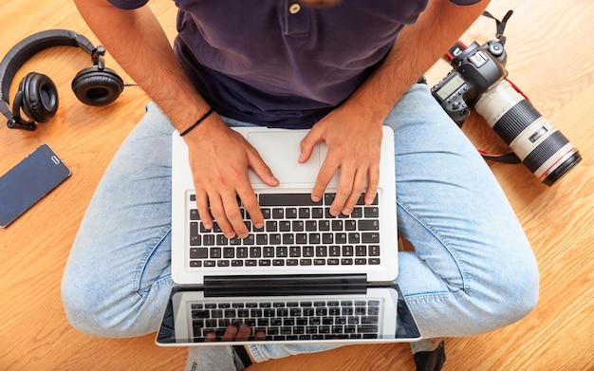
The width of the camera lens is 73 millimeters.
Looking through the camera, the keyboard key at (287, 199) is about 1129 millimeters away.
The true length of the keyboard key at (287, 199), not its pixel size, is 83 millimeters.
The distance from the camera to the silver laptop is 1131 millimeters.
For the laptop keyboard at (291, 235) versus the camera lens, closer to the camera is the laptop keyboard.
